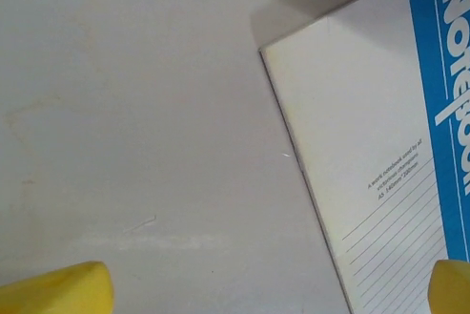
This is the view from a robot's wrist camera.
What's the camera's distance to the notebook at pixel (387,170), in cm?
Answer:
Estimated at 17.6 cm.
Does the notebook at pixel (387,170) appear on the right-hand side relative to the gripper?
Answer:
yes
